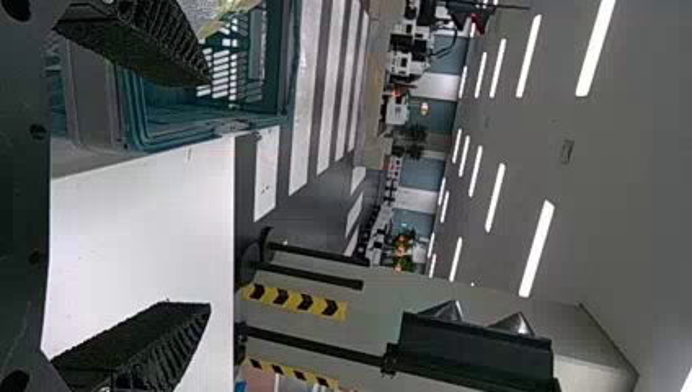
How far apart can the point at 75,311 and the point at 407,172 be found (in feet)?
46.680

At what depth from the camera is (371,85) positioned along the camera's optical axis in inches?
273.01

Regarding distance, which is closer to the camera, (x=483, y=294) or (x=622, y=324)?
(x=622, y=324)

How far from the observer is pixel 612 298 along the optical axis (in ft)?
8.483

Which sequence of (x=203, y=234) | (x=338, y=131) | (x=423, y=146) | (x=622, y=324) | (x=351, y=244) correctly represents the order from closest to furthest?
(x=203, y=234), (x=622, y=324), (x=338, y=131), (x=351, y=244), (x=423, y=146)

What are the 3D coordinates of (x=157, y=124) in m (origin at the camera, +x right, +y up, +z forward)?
(-0.159, 0.059, 0.297)

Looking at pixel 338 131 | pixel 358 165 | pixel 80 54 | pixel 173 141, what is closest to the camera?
pixel 80 54

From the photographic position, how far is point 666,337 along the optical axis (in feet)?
6.727

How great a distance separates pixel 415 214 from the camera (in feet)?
47.062

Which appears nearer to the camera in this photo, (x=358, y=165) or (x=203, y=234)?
(x=203, y=234)

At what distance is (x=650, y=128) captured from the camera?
2483 mm

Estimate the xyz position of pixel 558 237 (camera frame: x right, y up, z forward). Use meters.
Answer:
(2.177, -0.443, 3.598)

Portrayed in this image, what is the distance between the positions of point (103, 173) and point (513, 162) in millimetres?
6043

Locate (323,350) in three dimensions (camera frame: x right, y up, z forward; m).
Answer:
(-0.109, -0.766, 1.733)

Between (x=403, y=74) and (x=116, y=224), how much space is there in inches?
364.25

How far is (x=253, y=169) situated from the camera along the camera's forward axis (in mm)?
2525

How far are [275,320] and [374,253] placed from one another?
710.6 centimetres

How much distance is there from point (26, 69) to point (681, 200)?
2.900 metres

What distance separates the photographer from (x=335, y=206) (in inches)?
227.85

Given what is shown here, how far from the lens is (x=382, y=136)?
9.576 m

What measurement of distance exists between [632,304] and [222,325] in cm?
277.2

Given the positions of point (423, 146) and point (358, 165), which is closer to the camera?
point (358, 165)

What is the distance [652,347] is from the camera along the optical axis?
2.138 meters
